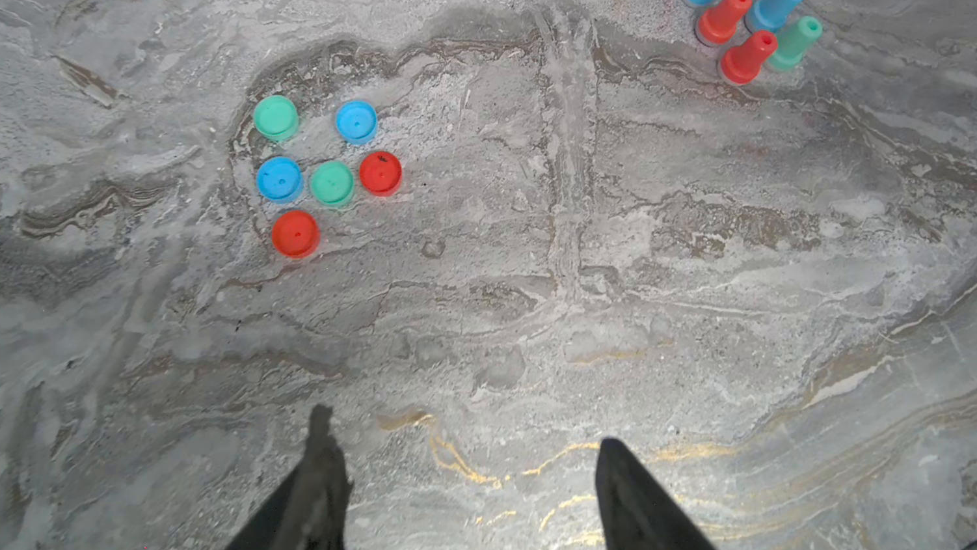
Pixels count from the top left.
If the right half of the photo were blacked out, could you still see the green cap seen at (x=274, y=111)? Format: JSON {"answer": "yes"}
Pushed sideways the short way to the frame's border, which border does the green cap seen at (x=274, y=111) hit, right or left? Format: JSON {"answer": "left"}
